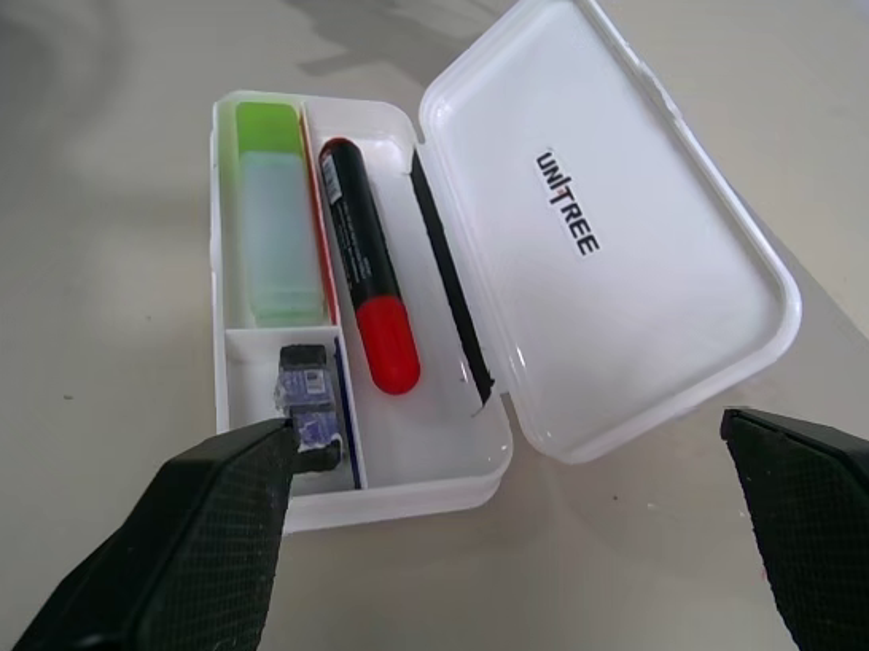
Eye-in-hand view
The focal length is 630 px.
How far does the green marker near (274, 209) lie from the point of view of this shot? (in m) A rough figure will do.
The depth is 0.24m.
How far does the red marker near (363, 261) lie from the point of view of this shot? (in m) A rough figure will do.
The depth is 0.23m.
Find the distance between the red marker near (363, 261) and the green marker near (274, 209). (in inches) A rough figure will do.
They're about 2in apart.
